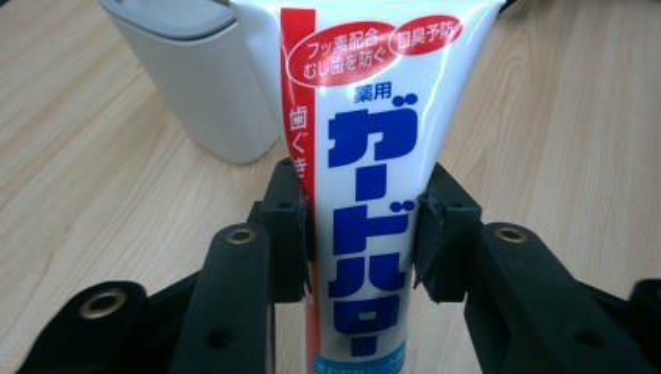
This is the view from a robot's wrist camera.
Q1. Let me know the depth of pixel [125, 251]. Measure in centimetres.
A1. about 21.8 cm

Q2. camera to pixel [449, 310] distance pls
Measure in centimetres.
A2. about 19.8 cm

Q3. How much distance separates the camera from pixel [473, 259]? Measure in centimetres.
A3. about 8.1 cm

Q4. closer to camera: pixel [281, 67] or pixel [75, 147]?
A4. pixel [281, 67]

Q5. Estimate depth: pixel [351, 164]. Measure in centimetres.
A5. about 8.5 cm

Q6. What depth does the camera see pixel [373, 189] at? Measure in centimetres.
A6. about 8.7 cm

